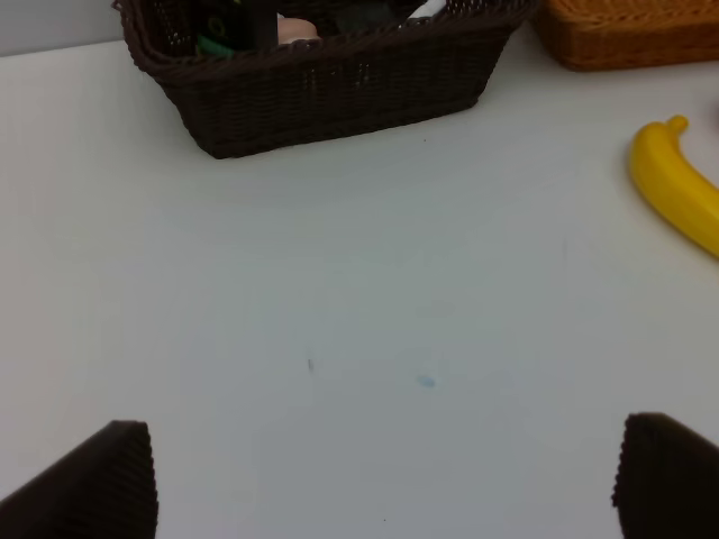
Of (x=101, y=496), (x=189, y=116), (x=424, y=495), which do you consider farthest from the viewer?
(x=189, y=116)

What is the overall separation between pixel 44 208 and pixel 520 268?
12.51 inches

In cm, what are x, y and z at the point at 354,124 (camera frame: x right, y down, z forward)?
(-0.8, -11.1, 50.6)

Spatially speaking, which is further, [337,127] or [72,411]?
[337,127]

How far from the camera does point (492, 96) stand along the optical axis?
55.7cm

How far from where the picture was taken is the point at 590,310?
41.7 cm

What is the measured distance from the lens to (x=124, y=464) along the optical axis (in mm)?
110

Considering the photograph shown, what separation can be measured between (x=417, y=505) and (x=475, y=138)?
0.958 ft

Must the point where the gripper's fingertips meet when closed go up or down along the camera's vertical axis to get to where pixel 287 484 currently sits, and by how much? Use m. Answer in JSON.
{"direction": "down", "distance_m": 0.075}

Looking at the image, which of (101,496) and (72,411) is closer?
(101,496)

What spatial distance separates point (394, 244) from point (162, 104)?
0.746 feet

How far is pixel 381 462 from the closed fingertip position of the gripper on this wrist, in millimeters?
237

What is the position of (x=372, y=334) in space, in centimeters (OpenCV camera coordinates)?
(0.4, 3.6, 40.2)

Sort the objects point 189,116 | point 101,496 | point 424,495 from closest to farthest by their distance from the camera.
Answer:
point 101,496
point 424,495
point 189,116

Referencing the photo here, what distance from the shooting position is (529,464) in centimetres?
35.2

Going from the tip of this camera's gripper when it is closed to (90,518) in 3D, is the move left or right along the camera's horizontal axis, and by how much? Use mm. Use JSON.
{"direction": "left", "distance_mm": 43}

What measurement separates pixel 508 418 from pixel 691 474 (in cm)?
27.7

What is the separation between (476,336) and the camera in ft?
1.323

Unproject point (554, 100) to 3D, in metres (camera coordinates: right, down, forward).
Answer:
(0.153, -0.140, 0.556)

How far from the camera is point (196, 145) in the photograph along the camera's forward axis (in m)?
0.506

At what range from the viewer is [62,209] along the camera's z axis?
460mm

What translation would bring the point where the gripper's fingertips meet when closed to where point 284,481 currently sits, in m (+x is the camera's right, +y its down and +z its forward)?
(-0.044, 0.074, 0.219)

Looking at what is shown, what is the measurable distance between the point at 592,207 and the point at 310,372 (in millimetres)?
234

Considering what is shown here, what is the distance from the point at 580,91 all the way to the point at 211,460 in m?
0.414

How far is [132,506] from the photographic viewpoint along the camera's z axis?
0.372 feet

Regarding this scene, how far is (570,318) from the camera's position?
41.3 centimetres
